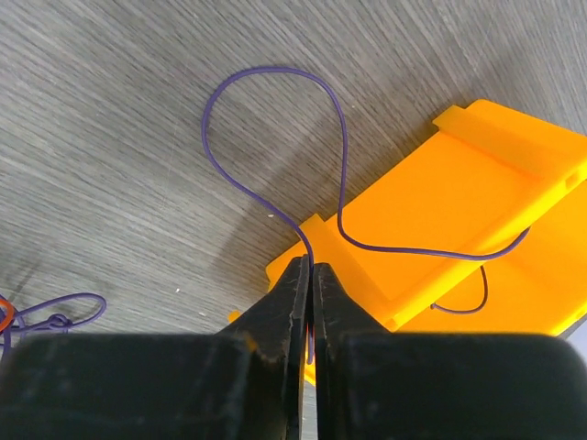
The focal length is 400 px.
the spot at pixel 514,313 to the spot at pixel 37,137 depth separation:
7.8 centimetres
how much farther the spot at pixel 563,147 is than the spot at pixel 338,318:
6.0 centimetres
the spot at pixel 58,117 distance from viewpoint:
14.1 centimetres
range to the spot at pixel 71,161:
14.9 centimetres
